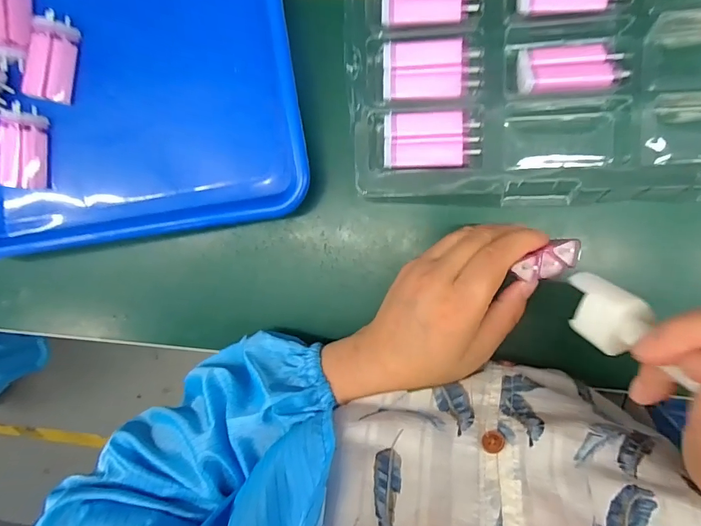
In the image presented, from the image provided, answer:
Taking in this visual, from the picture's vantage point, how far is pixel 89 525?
0.27 meters

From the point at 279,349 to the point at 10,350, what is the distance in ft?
4.67

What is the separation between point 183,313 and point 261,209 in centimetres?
95.0

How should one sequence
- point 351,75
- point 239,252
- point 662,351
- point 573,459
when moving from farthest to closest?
point 239,252, point 351,75, point 573,459, point 662,351

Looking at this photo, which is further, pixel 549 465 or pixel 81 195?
pixel 81 195

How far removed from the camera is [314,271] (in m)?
0.35

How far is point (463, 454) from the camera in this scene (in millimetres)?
221

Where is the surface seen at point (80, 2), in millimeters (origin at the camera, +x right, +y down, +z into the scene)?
(-232, -225, 375)

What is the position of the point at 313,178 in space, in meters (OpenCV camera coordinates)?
(-0.029, -0.070, 0.346)

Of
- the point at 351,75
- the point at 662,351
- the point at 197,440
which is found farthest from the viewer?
the point at 351,75

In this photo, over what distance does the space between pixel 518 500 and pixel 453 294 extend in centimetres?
10.9

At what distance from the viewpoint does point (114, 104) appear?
0.38 meters

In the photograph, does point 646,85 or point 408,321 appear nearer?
point 408,321

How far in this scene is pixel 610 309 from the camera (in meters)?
0.19

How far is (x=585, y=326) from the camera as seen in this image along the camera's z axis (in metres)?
0.20

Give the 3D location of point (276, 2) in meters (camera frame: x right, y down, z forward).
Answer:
(-0.053, -0.192, 0.308)

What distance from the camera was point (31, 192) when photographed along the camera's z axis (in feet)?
1.26

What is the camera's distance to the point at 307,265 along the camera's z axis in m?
0.35

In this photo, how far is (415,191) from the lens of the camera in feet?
0.99

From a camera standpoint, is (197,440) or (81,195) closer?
(197,440)

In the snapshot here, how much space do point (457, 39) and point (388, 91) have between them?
0.06 metres

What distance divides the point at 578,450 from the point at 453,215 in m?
0.18

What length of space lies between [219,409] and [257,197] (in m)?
0.16
